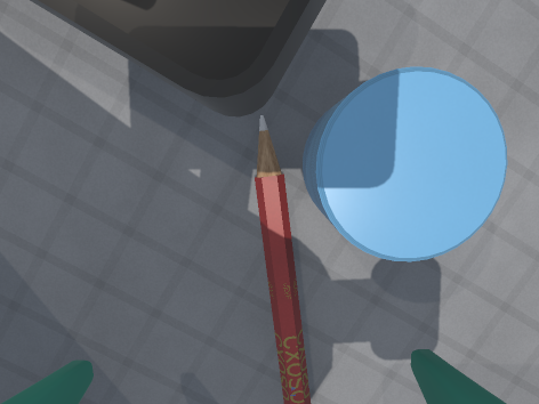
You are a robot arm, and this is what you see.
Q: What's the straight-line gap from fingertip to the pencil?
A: Something like 3.3 centimeters.
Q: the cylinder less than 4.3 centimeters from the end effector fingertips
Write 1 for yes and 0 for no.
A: 0
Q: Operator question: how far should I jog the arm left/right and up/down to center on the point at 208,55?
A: The offset is 1.7 centimeters left and 9.2 centimeters up.
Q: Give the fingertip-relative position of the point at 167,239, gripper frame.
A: 3.5 centimeters left, 2.6 centimeters up and 3.9 centimeters forward, gripper frame.
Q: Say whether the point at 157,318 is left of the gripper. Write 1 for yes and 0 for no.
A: 1
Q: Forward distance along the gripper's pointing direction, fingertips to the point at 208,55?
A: The point at 208,55 is 4.0 centimeters ahead.
